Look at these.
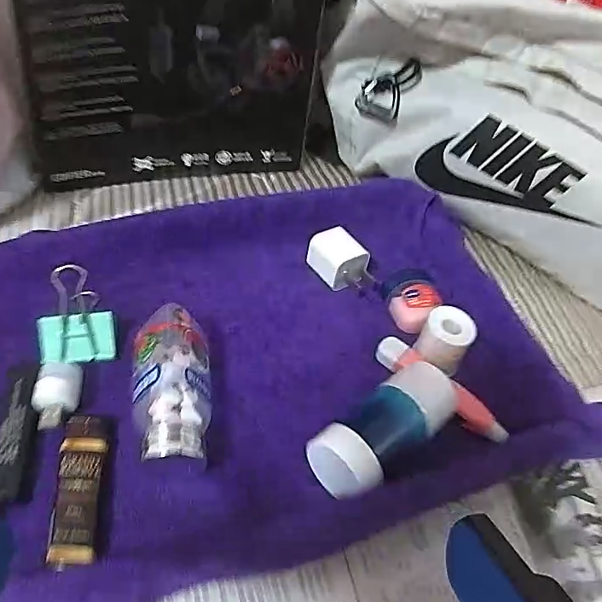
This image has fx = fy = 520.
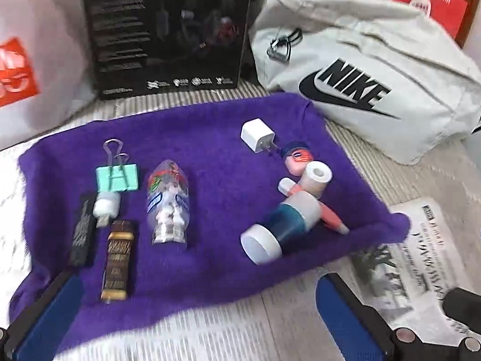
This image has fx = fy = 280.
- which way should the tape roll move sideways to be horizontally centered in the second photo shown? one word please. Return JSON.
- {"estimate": "left"}
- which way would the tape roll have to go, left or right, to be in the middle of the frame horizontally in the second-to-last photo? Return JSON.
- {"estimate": "left"}
